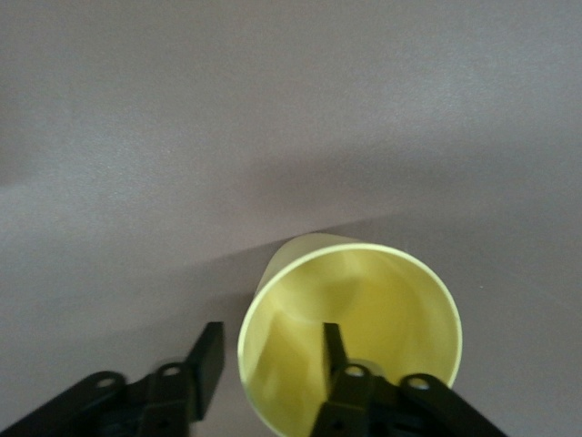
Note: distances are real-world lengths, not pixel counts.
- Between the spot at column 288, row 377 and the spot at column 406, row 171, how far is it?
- Roughly 12.4 centimetres.
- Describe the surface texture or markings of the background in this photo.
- The grey surface looks mostly plain and finely grained, with soft shadows across it.
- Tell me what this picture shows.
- A yellow cup rests on a grey surface, with two black gripper fingers reaching in from the bottom, one of them over the cup's opening.
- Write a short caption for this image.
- Black gripper at a yellow cup
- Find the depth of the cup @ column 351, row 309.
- Roughly 19.8 centimetres.
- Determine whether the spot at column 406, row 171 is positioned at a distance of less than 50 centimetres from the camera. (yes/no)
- Yes.
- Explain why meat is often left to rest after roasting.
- Resting lets the juices settle back through the meat, so less runs out when it's carved.
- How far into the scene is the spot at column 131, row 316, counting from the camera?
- Roughly 19.2 centimetres.
